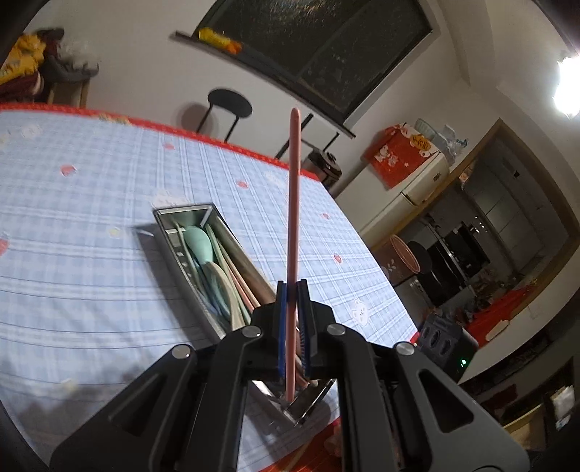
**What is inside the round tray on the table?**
The tray is rectangular, not round; it holds utensils.

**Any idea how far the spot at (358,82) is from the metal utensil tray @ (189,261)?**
1.863 metres

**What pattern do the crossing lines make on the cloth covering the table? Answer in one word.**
Checked

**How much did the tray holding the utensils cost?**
The photo can't tell us what the tray cost.

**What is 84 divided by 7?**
It's 12.

